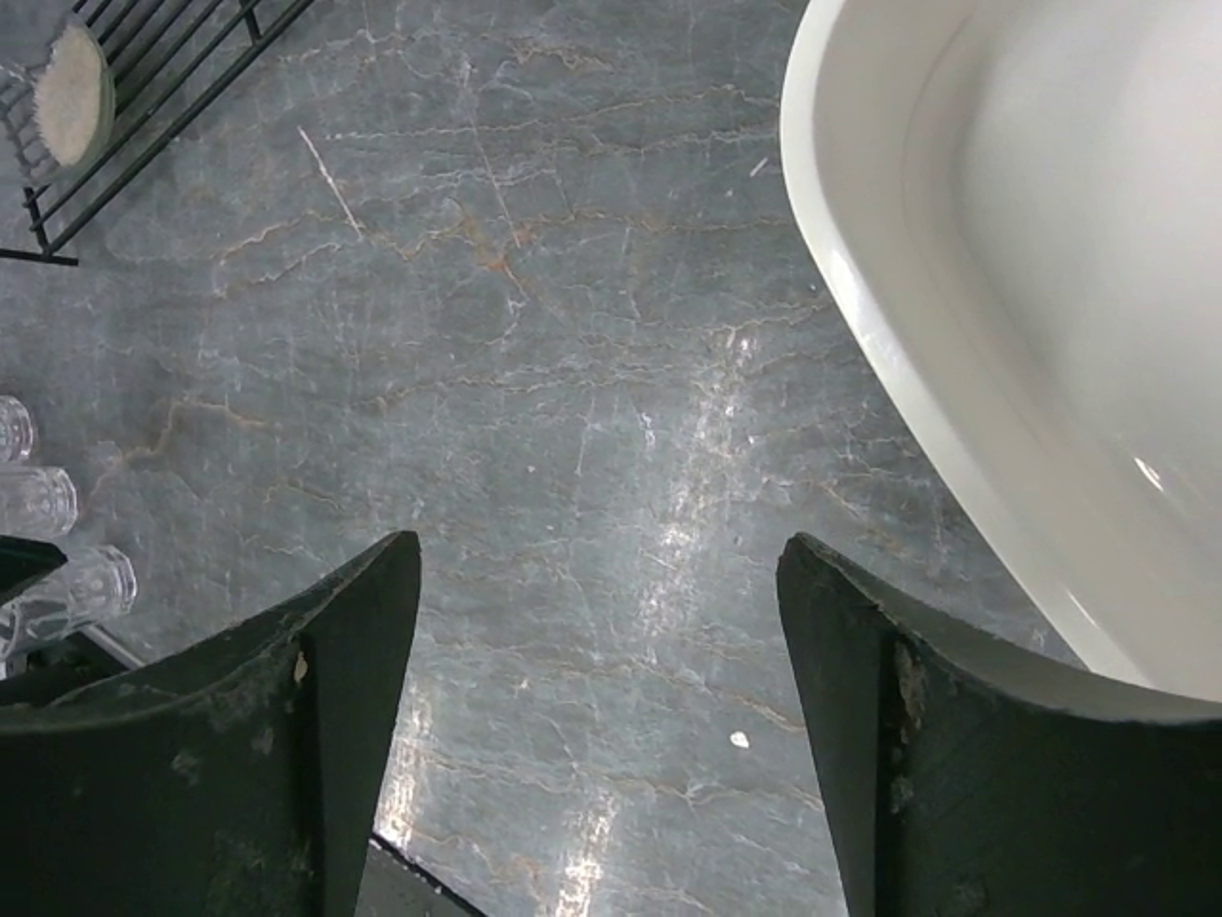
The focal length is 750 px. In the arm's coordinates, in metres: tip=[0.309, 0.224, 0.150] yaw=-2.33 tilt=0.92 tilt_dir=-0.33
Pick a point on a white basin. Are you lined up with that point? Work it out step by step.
White basin: at (1003, 163)
Where the gripper would land if it went straight down: (777, 486)
Offset right in the image ≈ 0.071 m
Offset up in the image ≈ 0.101 m
Image right, in the arm's axes = (cos(yaw), sin(yaw)) = (cos(-2.33), sin(-2.33)) = (-0.688, -0.725)
Image up, in the arm's axes = (-sin(yaw), cos(yaw)) = (0.725, -0.688)
Move = offset right · image right + offset up · image up = 0.071 · (-0.688, -0.725) + 0.101 · (0.725, -0.688) = (0.024, -0.121) m
Target = tip + move = (0.309, 0.224) + (0.024, -0.121) = (0.333, 0.103) m
Length of the move = √(0.024² + (-0.121)²) = 0.123 m
Lined up (within 0.02 m)? 0.123 ≥ 0.02, so no
